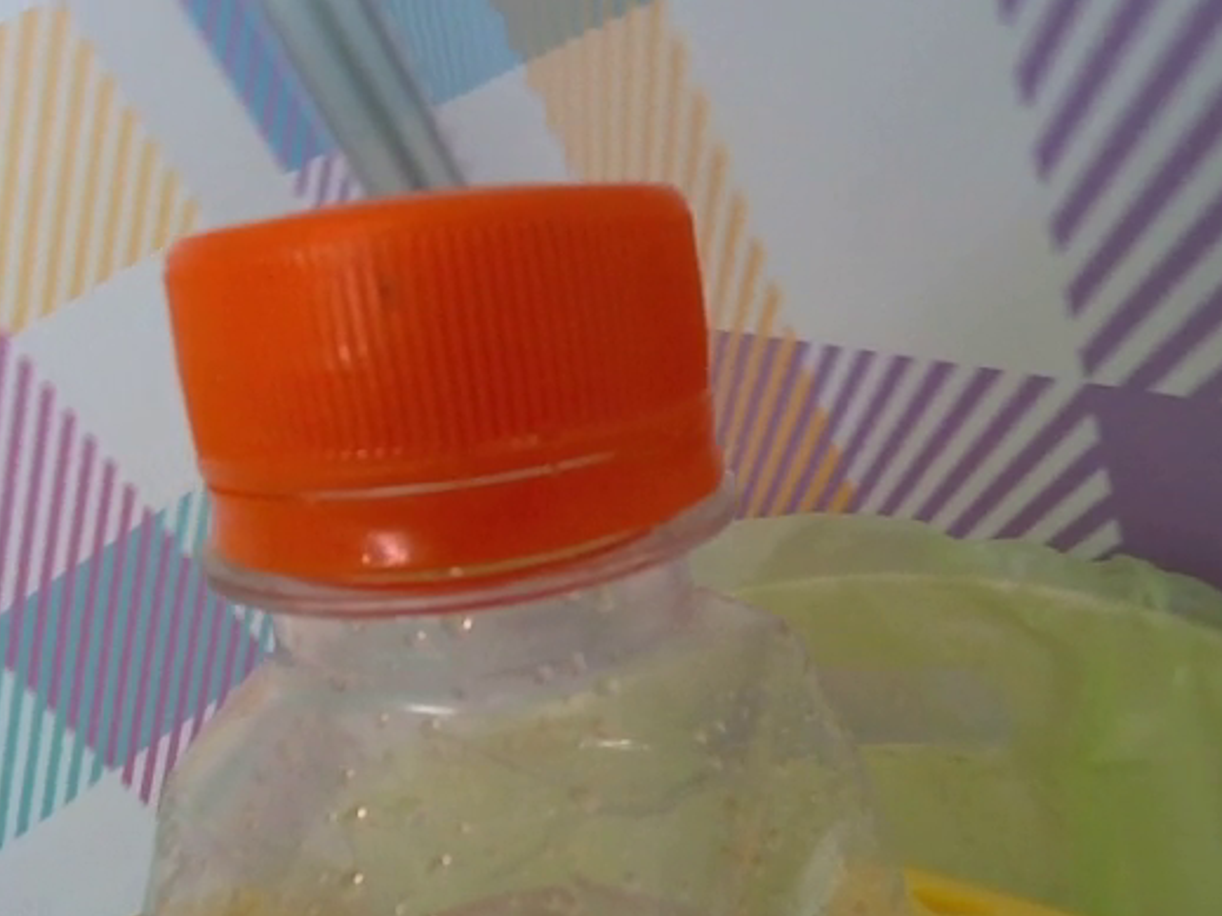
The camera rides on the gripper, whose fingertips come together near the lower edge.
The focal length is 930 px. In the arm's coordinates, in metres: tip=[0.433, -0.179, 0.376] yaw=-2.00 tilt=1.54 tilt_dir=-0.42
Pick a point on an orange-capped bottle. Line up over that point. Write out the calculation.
Orange-capped bottle: at (514, 700)
Where the gripper would land: (587, 910)
Offset right in the image: about 0.008 m (as if seen from straight overhead; perspective puts the point's pixel left of the landing spot)
Offset up in the image: about -0.008 m (as if seen from straight overhead; perspective puts the point's pixel above the landing spot)
Image right, in the arm's axes = (cos(yaw), sin(yaw)) = (cos(-2.00), sin(-2.00)) = (-0.416, -0.909)
Image up, in the arm's axes = (-sin(yaw), cos(yaw)) = (0.909, -0.416)
Move = offset right * image right + offset up * image up = 0.008 * (-0.416, -0.909) + (-0.008) * (0.909, -0.416) = (-0.011, -0.004) m
New position = tip + move = (0.433, -0.179) + (-0.011, -0.004) = (0.422, -0.183) m
Length of the move = sqrt((-0.011)^2 + (-0.004)^2) = 0.012 m
Lined up before moving (within 0.02 m)? 0.012 < 0.02, so yes
